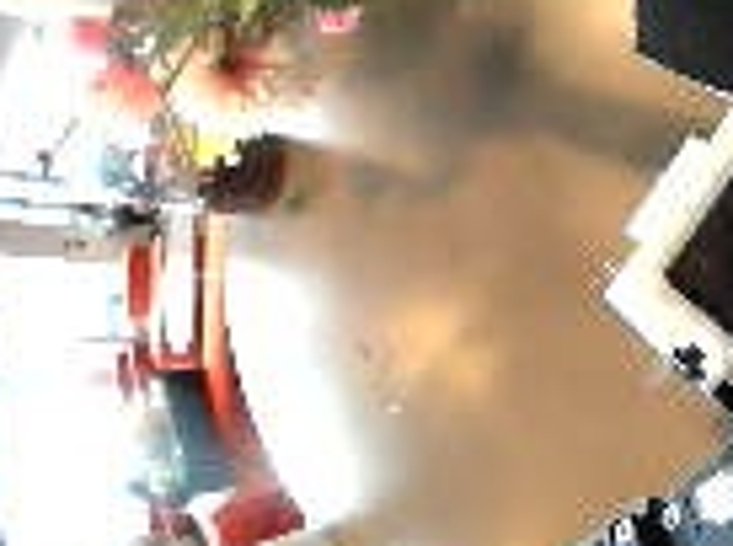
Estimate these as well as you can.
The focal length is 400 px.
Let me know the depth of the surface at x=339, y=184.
around 41.7 centimetres
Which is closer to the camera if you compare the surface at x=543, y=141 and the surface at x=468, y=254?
the surface at x=543, y=141
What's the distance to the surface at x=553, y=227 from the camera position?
around 22.2 centimetres
